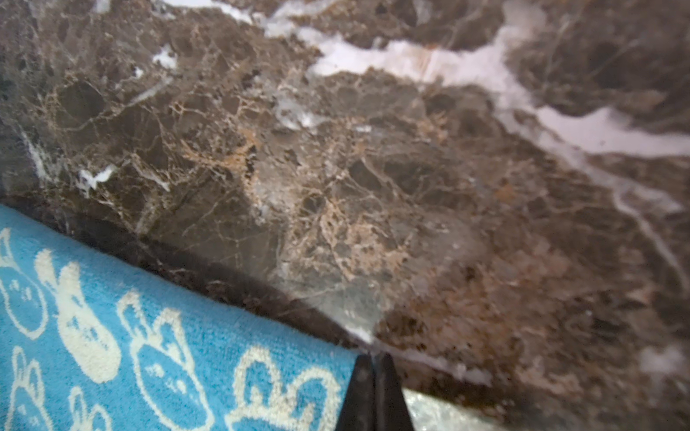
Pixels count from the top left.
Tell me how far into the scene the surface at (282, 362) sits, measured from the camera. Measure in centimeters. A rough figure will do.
Estimated at 11 cm.

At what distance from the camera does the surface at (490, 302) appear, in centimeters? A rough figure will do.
Its depth is about 8 cm.

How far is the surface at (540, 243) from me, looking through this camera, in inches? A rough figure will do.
Looks like 3 in.

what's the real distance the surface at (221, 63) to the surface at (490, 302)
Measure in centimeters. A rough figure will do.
~12 cm

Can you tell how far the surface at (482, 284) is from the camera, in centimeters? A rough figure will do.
Maybe 8 cm.

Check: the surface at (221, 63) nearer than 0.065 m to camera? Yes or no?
No

